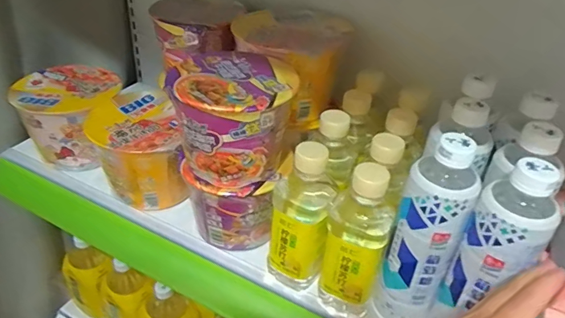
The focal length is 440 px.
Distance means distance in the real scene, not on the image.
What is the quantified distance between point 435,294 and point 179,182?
13.05 inches

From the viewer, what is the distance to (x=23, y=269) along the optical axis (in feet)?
2.540

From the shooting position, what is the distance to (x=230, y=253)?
1.764 feet

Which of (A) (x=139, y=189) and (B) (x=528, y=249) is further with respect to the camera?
(A) (x=139, y=189)

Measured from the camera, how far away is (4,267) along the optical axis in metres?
0.756

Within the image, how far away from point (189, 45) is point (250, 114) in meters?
0.220

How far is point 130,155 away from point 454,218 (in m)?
0.354

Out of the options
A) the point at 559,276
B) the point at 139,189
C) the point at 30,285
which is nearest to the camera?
the point at 559,276

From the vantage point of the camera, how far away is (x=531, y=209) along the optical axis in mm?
360

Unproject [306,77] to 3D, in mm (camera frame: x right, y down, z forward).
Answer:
(29, -98, 536)

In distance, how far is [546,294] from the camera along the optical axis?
305 mm

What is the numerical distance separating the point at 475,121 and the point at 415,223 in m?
0.115

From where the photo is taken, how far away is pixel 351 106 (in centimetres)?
51.4

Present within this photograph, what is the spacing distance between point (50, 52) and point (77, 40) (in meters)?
0.053

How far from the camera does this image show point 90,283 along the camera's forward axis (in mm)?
815

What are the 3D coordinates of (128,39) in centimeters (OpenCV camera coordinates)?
(-30.0, -23.4, 85.3)

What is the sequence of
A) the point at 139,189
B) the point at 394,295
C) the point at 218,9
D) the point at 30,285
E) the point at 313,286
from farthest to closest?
the point at 30,285
the point at 218,9
the point at 139,189
the point at 313,286
the point at 394,295

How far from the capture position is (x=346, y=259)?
1.419ft

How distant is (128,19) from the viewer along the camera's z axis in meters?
0.826

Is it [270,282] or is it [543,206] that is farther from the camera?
[270,282]

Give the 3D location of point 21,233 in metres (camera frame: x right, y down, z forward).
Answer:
(-0.451, 0.129, 0.753)

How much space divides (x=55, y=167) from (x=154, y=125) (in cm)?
18.5

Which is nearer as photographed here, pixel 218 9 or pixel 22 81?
pixel 22 81
